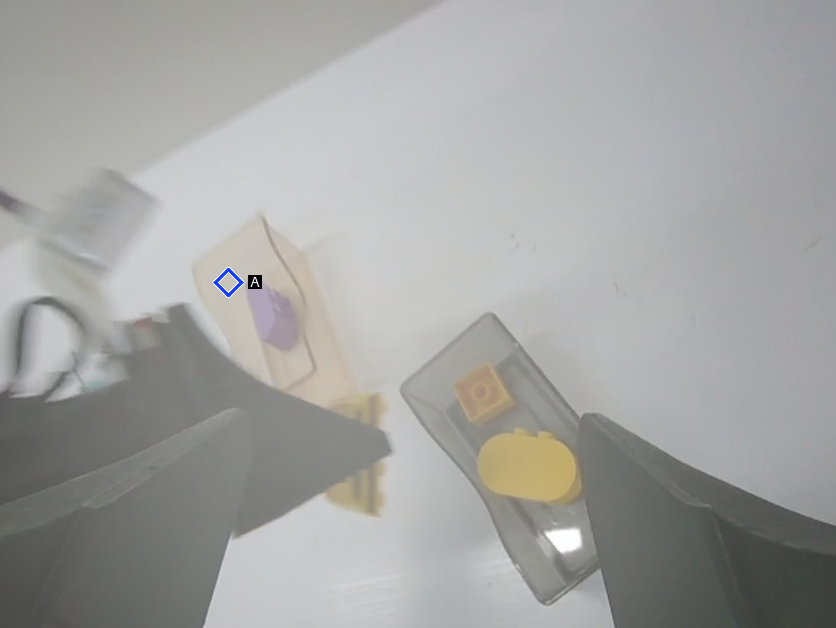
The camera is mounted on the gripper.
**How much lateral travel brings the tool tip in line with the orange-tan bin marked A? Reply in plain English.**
Lining my fingers up with the orange-tan bin marked A takes a sideways move of 184 mm to the left.

